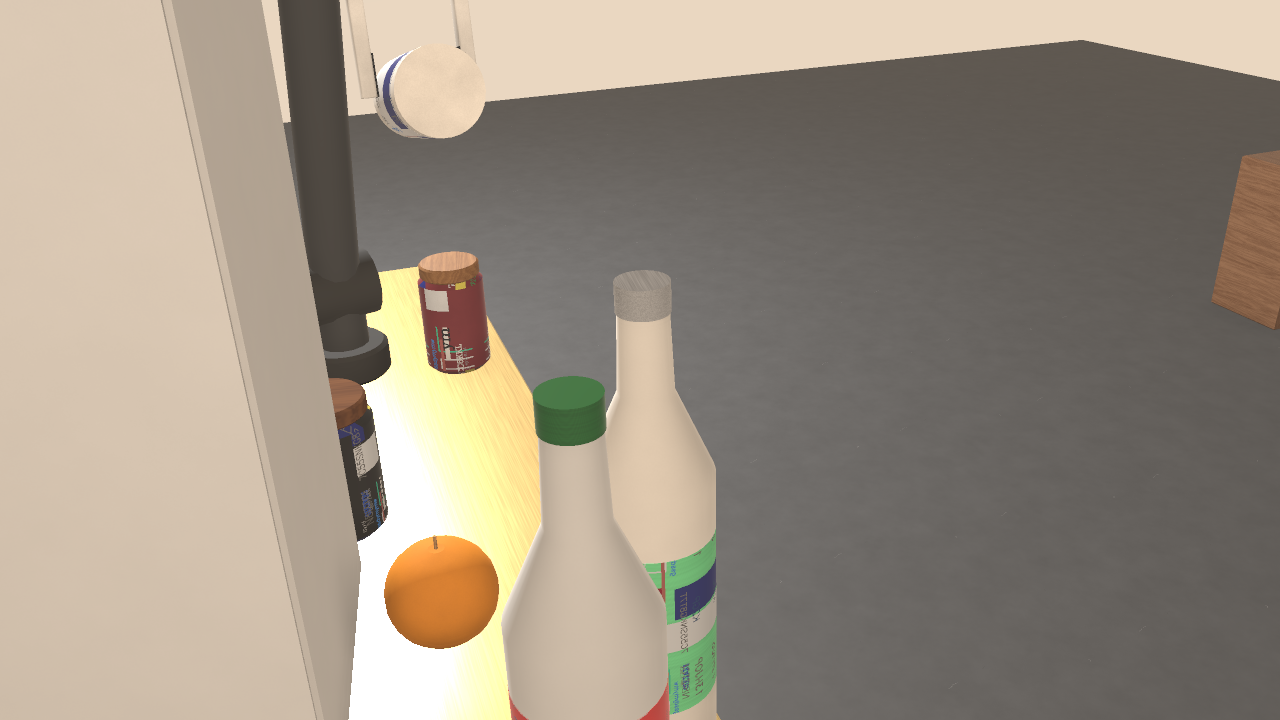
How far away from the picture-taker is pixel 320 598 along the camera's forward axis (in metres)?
0.636

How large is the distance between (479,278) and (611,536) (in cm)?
69.8

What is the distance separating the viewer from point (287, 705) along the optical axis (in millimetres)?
590

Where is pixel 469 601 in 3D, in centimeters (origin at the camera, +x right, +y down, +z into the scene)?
(-11.5, 16.2, 72.0)

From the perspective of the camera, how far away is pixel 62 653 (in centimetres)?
55.0

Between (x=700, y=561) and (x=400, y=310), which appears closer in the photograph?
(x=700, y=561)

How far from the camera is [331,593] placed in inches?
26.73

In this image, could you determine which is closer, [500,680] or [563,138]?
[500,680]

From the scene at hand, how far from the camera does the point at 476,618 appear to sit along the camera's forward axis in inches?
28.61

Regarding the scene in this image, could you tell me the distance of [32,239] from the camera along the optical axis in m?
0.462

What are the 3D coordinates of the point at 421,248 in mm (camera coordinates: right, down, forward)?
(-679, -346, 3323)

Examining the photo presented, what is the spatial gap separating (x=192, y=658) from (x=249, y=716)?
0.050 meters

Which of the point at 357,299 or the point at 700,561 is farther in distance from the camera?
the point at 357,299

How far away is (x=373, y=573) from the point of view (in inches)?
32.80

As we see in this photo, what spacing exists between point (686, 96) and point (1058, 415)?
333.8cm

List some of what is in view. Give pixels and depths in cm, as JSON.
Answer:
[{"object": "bottle", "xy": [582, 582], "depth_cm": 45.7}]

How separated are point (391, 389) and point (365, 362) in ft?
0.129

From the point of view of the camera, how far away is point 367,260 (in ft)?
3.642
